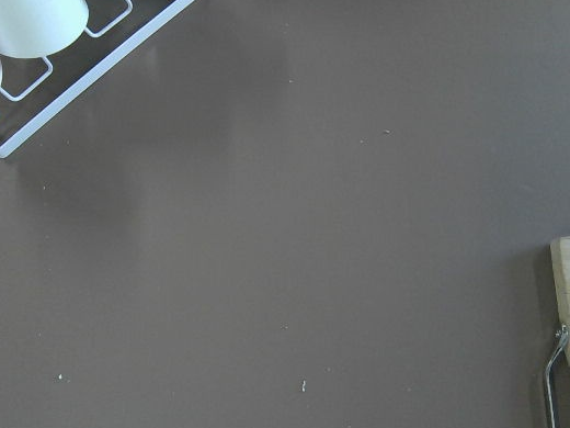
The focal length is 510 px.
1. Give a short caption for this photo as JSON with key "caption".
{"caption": "A mostly bare grey-brown surface with a white rack at the top left and a wooden item at the right edge"}
2. quick q: the cup rack @ column 97, row 74 under 70 cm from the cam? (yes/no)
yes
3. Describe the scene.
A plain grey-brown surface fills most of the view, with a few pale specks scattered on it. Part of a white rack with wire loops and a rounded white item is in the top left corner. At the right edge, a pale wooden-looking piece with a bent metal wire is partly in view.
4. Tell me how far it is between the cup rack @ column 97, row 74 and the spot at pixel column 527, row 384. In centimetres, please.
roughly 41.4 cm
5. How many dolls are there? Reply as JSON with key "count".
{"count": 0}
6. What is the direct line distance between the spot at pixel column 392, row 168 and the spot at pixel column 204, row 328? In centimetres, please.
About 19.1 cm.
